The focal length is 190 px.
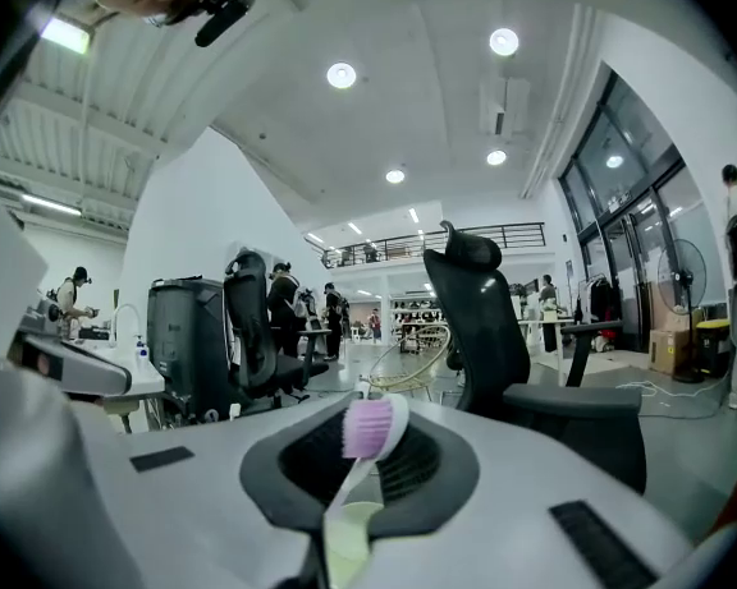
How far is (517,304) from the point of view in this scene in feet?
5.842

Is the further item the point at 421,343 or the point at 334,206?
the point at 334,206

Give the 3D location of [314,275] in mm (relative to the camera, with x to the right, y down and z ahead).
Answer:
(-1196, -422, 4147)

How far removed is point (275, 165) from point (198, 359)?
227.01 inches

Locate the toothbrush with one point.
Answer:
[370, 424]

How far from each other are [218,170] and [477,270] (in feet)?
11.088

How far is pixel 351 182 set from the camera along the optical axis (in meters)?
5.485

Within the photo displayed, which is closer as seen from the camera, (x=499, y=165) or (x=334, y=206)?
(x=499, y=165)

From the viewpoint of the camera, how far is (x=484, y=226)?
490.8cm

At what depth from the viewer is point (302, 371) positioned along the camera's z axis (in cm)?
105.4

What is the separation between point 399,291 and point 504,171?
191.45 inches

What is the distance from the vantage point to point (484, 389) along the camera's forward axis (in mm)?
437

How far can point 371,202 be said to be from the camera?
19.918 ft

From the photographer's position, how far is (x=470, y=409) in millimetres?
410

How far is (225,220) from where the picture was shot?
7.443 ft

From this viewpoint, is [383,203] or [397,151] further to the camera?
[383,203]

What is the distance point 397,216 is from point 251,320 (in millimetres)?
6019

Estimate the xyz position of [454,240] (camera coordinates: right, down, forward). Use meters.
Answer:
(0.289, -0.181, 0.604)
